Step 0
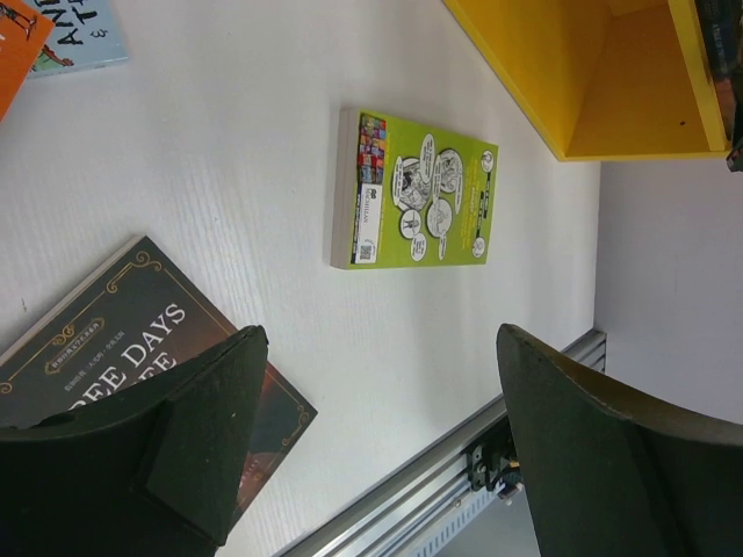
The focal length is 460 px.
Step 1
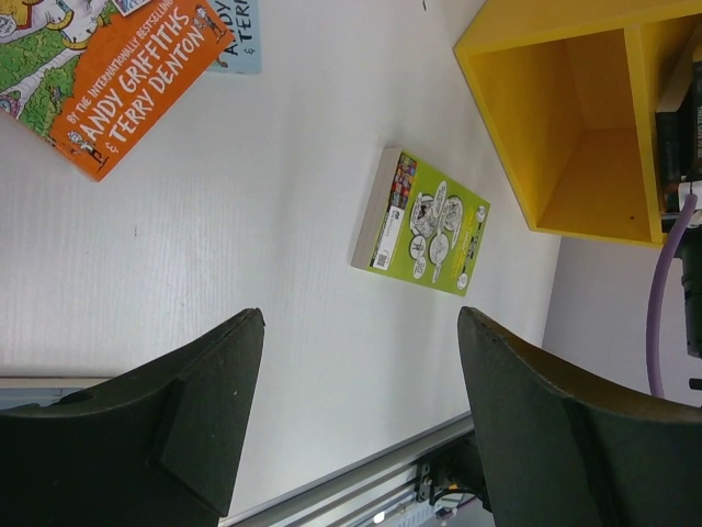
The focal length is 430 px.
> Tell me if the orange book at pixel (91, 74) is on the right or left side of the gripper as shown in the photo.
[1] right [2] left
2
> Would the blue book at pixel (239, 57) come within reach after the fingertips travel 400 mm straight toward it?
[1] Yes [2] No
1
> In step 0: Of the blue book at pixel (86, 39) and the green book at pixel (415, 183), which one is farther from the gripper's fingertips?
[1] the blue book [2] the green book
2
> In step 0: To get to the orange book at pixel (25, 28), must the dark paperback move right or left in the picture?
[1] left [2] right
1
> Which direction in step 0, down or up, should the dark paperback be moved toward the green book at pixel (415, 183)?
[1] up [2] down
1
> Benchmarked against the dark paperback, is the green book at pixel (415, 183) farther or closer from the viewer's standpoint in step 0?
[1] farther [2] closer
1
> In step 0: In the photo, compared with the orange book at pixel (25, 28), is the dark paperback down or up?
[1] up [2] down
2
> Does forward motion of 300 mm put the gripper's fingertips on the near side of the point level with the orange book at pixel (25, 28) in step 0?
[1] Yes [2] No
2
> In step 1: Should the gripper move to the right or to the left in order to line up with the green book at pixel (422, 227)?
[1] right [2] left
1
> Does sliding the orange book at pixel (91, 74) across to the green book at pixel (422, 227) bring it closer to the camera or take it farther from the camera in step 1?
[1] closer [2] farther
2
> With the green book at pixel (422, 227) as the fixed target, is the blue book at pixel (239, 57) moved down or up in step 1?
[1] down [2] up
1
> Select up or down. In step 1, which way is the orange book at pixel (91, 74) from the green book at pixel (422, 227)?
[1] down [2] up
2
